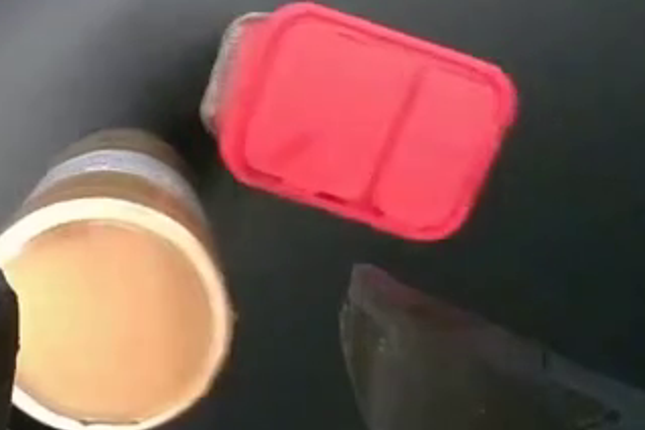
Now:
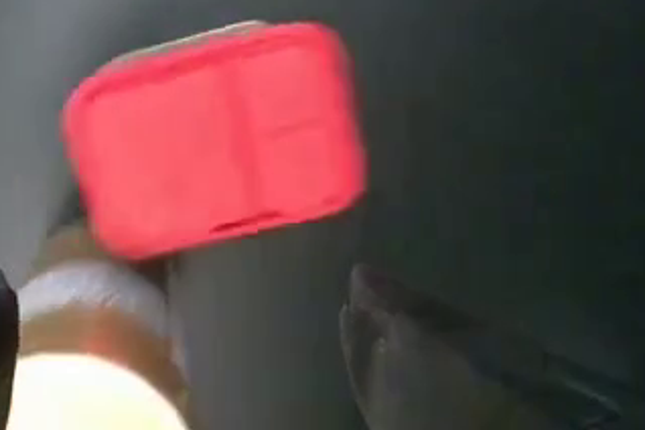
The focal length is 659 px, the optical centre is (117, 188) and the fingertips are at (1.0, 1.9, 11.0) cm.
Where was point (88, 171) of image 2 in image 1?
[248, 87]
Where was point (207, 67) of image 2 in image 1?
[405, 57]
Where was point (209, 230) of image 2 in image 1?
[314, 192]
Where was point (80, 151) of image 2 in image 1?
[254, 64]
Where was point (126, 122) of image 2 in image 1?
[309, 59]
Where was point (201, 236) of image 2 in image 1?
[302, 193]
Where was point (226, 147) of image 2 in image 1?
[377, 133]
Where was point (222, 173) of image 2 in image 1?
[357, 150]
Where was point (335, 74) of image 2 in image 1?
[498, 128]
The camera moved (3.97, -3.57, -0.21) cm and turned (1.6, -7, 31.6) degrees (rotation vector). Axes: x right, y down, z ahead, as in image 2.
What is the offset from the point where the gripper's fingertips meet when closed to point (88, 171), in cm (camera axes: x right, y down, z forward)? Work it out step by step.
In image 1: (248, 87)
Lens distortion: small
Without the rotation = (248, 87) rotated by (-1.6, 7, -31.6) degrees = (259, 26)
Parallax in x = 259 − 88 = 171 px
Pixels from centre = 259 − 117 = 142 px
Depth = (focal length × move right − pixels from centre × move ahead) ÷ parallax = (659 × 3.97 − 142 × (-0.21)) ÷ 171 = (2616.23 − (-29.82)) ÷ 171 = 2646.05 ÷ 171 = 15.5 cm
Right of the camera = (x − centre x) × depth ÷ focal length = (88 − 117) × 15.5 ÷ 659 = -0.7 cm
Down from the camera = (y − centre y) × depth ÷ focal length = (171 − 188) × 15.5 ÷ 659 = -0.4 cm
From the fingertips = (right, down, depth) − fingertips = (-0.7, -0.4, 15.5) − (1.0, 1.9, 11.0) = (-1.7, -2.3, 4.5) cm
Is that point where the fingertips would close? no
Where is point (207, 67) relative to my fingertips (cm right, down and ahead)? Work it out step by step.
In image 1: (405, 57)
Lens distortion: small
Without the rotation = (405, 57) rotated by (-1.6, 7, -31.6) degrees = (385, -91)
Parallax in x = 385 − 207 = 178 px
Pixels from centre = 385 − 117 = 268 px
Depth = (focal length × move right − pixels from centre × move ahead) ÷ parallax = (659 × 3.97 − 268 × (-0.21)) ÷ 178 = (2616.23 − (-56.28)) ÷ 178 = 2672.51 ÷ 178 = 15.0 cm
Right of the camera = (x − centre x) × depth ÷ focal length = (207 − 117) × 15.0 ÷ 659 = 2.0 cm
Down from the camera = (y − centre y) × depth ÷ focal length = (67 − 188) × 15.0 ÷ 659 = -2.8 cm
From the fingertips = (right, down, depth) − fingertips = (2.0, -2.8, 15.0) − (1.0, 1.9, 11.0) = (1.0, -4.7, 4.0) cm
Is that point where the fingertips would close? no
